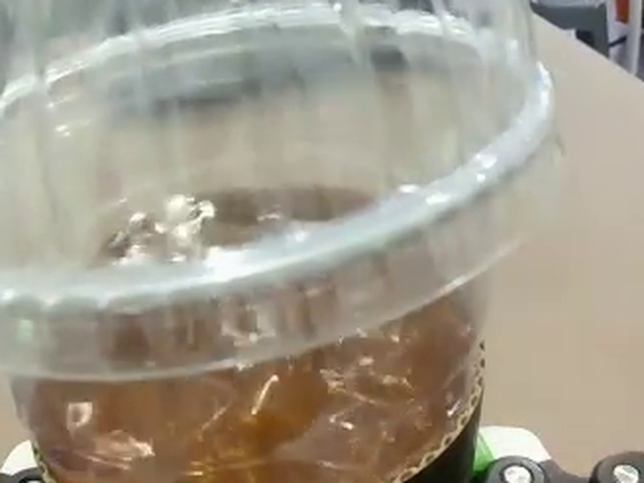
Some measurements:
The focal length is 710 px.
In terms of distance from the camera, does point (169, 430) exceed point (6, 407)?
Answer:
no
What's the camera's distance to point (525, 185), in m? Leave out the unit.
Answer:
0.08
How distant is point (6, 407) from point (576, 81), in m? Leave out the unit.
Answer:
0.52
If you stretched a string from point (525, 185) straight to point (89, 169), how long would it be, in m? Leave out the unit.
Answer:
0.05
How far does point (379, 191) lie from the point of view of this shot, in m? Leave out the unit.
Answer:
0.08
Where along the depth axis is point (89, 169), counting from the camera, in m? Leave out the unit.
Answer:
0.08
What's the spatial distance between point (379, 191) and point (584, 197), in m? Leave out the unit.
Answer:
0.40
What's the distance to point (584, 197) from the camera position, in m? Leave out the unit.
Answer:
0.45
